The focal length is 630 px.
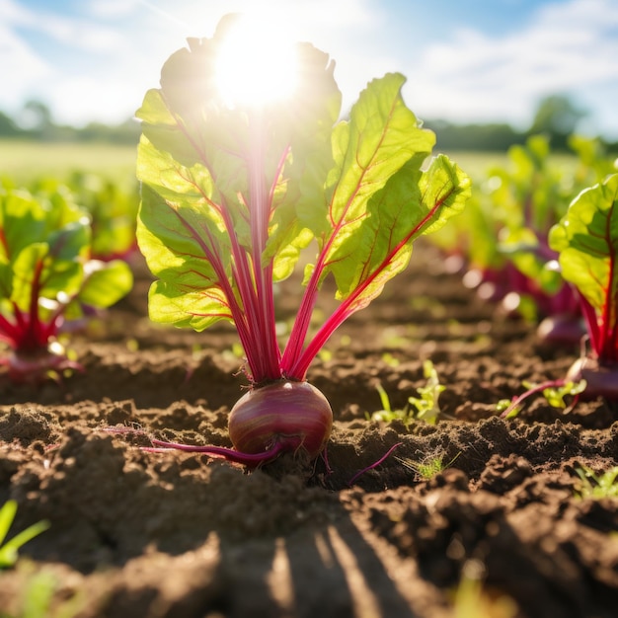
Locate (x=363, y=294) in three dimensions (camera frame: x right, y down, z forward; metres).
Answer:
(0.23, -0.06, 2.61)

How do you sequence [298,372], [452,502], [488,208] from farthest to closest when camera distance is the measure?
[488,208]
[298,372]
[452,502]

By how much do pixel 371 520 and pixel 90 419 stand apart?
1.53 m

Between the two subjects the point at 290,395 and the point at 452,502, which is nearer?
the point at 452,502

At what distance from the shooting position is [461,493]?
1799 mm

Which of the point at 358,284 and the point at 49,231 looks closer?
the point at 358,284

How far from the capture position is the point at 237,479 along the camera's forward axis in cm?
203

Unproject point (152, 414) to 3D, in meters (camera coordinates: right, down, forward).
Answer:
(-0.73, 0.49, 2.93)

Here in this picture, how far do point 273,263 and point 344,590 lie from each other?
1.46m

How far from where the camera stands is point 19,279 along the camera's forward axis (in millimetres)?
3654

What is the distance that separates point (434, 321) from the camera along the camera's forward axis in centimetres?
676

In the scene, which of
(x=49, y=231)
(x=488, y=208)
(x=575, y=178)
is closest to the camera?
(x=49, y=231)

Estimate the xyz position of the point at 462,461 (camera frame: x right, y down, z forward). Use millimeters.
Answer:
(588, 585, 2396)

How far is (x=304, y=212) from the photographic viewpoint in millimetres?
2352

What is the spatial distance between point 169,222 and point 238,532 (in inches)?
50.5

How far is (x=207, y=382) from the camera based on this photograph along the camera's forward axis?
3.60 meters

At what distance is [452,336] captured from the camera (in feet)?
19.1

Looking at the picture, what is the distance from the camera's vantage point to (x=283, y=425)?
2.28m

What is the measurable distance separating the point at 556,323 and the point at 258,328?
3383mm

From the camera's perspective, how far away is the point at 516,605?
139 cm

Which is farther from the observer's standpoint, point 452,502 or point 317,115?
point 317,115

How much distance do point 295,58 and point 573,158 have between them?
3413 centimetres

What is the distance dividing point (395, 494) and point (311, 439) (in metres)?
0.40
